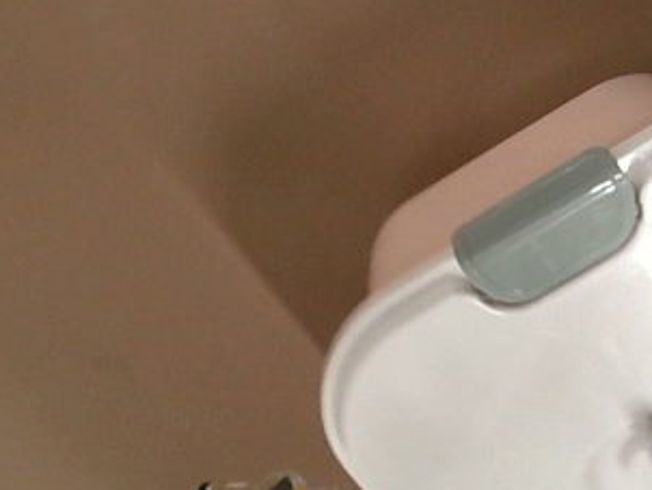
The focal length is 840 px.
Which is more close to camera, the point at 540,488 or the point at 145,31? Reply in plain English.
Going with the point at 540,488.
